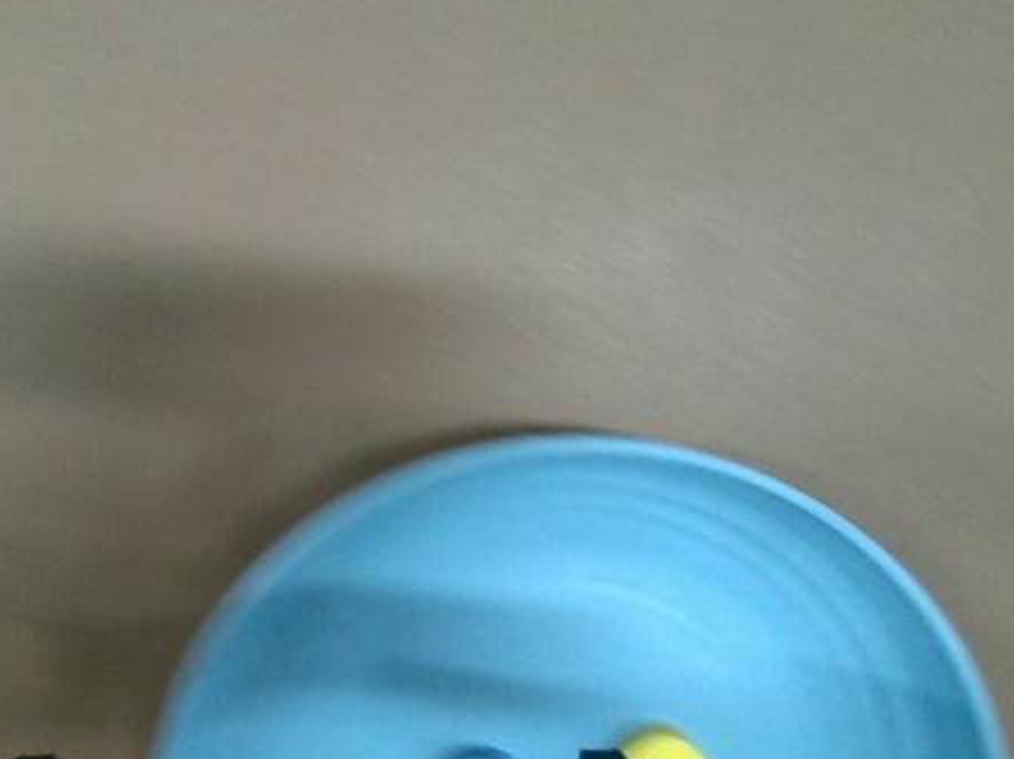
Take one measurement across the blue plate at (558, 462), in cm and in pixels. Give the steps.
Real size ≈ 18.3 cm
Edge pixels: (153, 758), (972, 657)
Apparent size = sqrt((972 - 153)^2 + (758 - 657)^2) = 825 px
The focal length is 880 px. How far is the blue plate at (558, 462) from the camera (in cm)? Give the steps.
Depth = focal length * real size / apparent size = 880 * 18.3 / 825 = 19.5 cm
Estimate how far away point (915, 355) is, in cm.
20.6
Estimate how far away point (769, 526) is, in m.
0.20
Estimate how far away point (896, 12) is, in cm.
19.5
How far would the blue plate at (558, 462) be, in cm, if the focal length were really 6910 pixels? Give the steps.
Depth = focal length * real size / apparent size = 6910 * 18.3 / 825 = 153.3 cm
